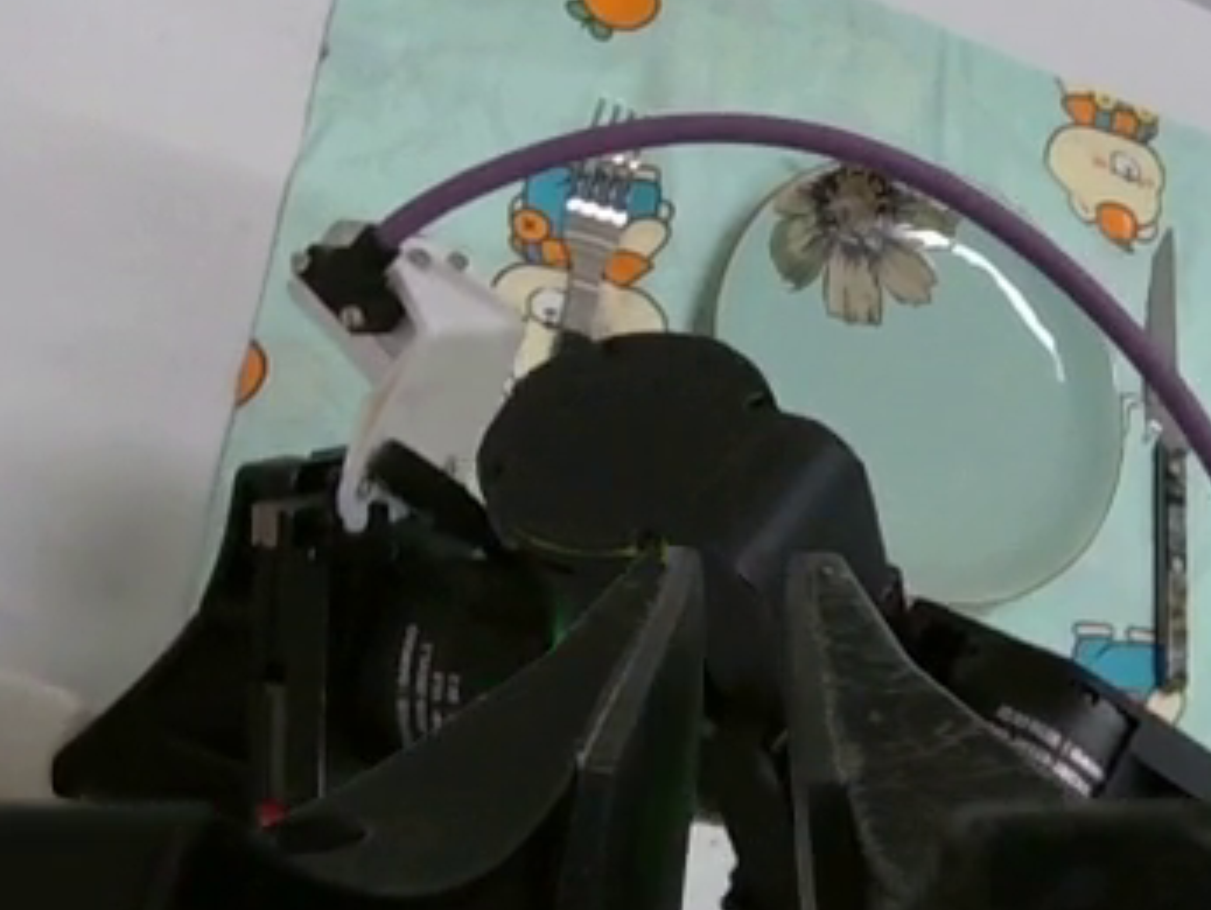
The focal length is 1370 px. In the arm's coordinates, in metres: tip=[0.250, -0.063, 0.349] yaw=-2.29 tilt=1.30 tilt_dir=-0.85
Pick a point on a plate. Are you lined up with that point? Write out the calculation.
Plate: at (894, 320)
Where the gripper would land if lowered straight down: (322, 835)
Offset right in the picture ≈ 0.211 m
Offset up in the picture ≈ 0.221 m
Picture right, in the arm's axes = (cos(yaw), sin(yaw)) = (cos(-2.29), sin(-2.29)) = (-0.659, -0.752)
Picture up, in the arm's axes = (-sin(yaw), cos(yaw)) = (0.752, -0.659)
Move = offset right × picture right + offset up × picture up = 0.211 × (-0.659, -0.752) + 0.221 × (0.752, -0.659) = (0.027, -0.304) m
Goal = tip + move = (0.250, -0.063) + (0.027, -0.304) = (0.277, -0.367) m
Distance to move = √(0.027² + (-0.304)²) = 0.305 m
Lined up (within 0.02 m)? 0.305 ≥ 0.02, so no
